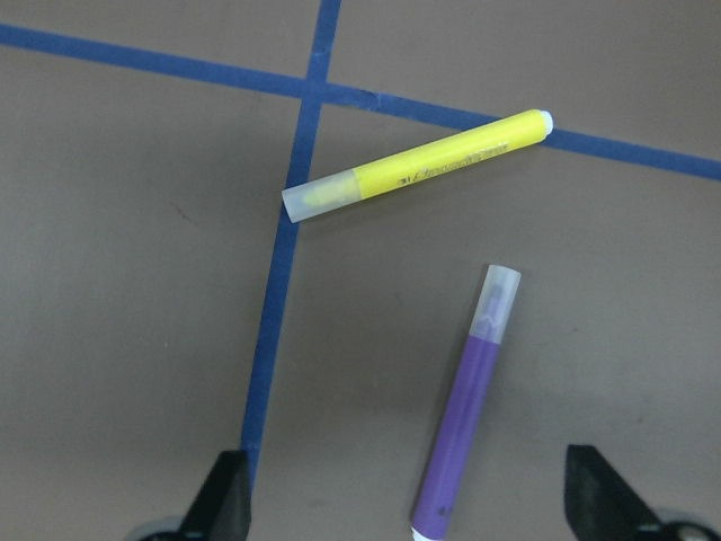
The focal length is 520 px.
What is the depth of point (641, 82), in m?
0.26
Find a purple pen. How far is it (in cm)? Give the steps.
Position in the image: (434, 506)
Endpoints: (448, 400), (480, 409)
Apparent size = sqrt((480 - 448)^2 + (409 - 400)^2) = 33 px
Real size ≈ 1.5 cm
Distance = focal length * real size / apparent size = 520 * 1.5 / 33 = 23.6 cm
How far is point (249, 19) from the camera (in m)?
0.25
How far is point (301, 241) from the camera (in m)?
0.25
